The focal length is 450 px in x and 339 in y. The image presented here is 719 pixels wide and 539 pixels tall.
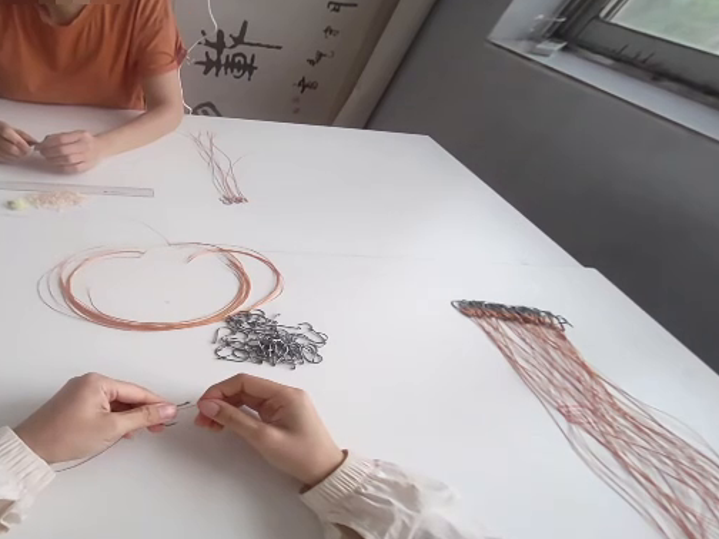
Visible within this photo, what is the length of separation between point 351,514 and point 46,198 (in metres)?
0.608

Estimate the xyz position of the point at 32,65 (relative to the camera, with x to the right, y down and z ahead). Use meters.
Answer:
(-0.555, -0.495, 0.722)

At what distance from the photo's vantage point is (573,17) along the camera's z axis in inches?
54.98

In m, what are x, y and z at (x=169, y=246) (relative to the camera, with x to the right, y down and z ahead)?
(-0.231, -0.046, 0.549)

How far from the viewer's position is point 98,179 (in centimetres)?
63.8

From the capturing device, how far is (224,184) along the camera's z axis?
2.484 feet

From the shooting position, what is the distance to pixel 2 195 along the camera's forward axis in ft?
1.716

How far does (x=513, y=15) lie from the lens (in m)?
1.392

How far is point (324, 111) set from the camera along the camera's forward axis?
1.908m

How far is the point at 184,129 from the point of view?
884 mm

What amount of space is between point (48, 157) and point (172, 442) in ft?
1.927

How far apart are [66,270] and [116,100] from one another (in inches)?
24.49

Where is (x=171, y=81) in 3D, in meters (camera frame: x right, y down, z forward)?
(-0.332, -0.457, 0.826)

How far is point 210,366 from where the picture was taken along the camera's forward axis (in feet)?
1.358

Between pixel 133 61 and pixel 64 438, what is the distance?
87.0 cm

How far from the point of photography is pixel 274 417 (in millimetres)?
338
